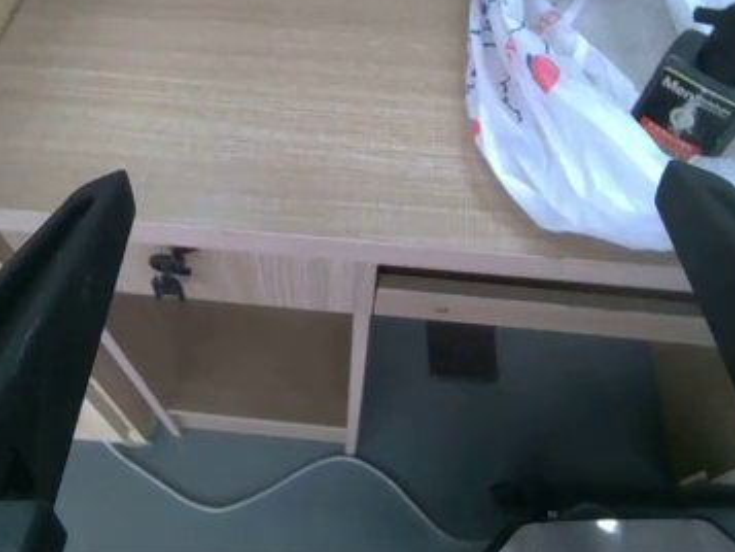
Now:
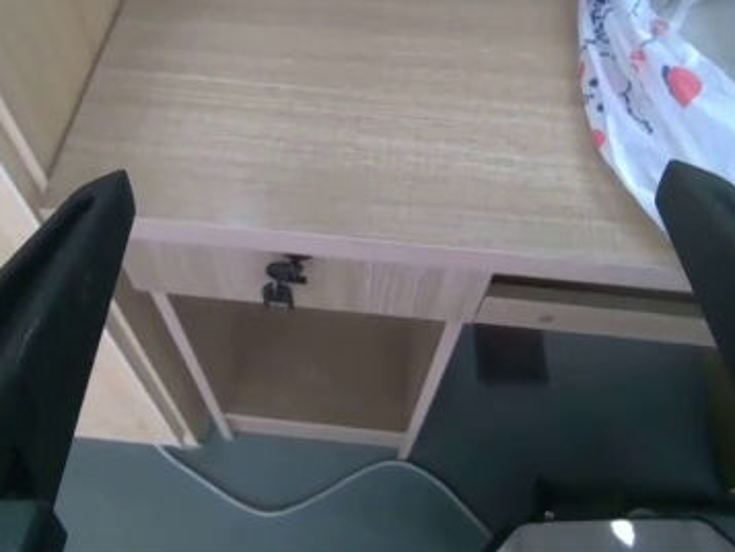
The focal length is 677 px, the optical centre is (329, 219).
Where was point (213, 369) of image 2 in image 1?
[148, 365]
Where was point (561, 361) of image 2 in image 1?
[509, 356]
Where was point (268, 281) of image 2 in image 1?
[155, 273]
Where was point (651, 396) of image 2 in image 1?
[601, 390]
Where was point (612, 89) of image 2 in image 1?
[488, 79]
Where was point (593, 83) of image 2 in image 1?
[473, 73]
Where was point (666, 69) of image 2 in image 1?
[529, 57]
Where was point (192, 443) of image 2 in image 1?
[139, 440]
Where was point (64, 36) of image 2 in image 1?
out of view
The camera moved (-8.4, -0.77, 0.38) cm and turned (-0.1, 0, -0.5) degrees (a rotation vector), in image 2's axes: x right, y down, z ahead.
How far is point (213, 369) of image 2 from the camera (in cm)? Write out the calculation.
Match in image 1: (148, 365)
Lens distortion: small
With the camera's turn undone = (148, 365) rotated by (0.1, 0, 0.5) degrees = (147, 362)
Parallax in x = 147 - 213 = -66 px
Pixels from centre = 147 - 329 = -182 px
Depth = (focal length * move right - pixels from centre * move ahead) / parallax = (677 * (-8.4) - (-182) * 0.38) / (-66) = (-5686.8 - (-69.16)) / (-66) = -5617.64 / (-66) = 85.1 cm
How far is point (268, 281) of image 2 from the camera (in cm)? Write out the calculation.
Match in image 1: (155, 273)
Lens distortion: small
With the camera's turn undone = (155, 273) rotated by (0.1, 0, 0.5) degrees = (155, 270)
Parallax in x = 155 - 268 = -113 px
Pixels from centre = 155 - 329 = -174 px
Depth = (focal length * move right - pixels from centre * move ahead) / parallax = (677 * (-8.4) - (-174) * 0.38) / (-113) = (-5686.8 - (-66.12)) / (-113) = -5620.68 / (-113) = 49.7 cm
